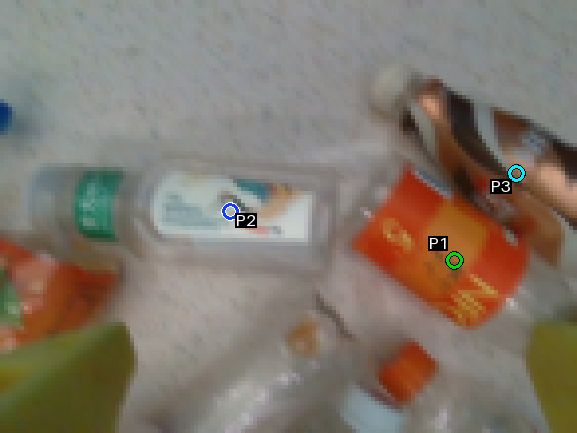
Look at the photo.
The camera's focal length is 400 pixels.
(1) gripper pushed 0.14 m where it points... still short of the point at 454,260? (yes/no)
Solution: no
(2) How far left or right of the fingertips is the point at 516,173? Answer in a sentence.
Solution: It comes to 0.098 m to the right.
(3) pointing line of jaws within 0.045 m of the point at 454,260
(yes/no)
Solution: no
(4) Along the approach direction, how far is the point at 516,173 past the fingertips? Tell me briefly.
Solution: 0.122 m from the fingertips.
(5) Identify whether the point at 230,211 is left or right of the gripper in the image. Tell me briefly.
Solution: Hmm, left.
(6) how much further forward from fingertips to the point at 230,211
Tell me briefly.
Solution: Something like 0.099 m.
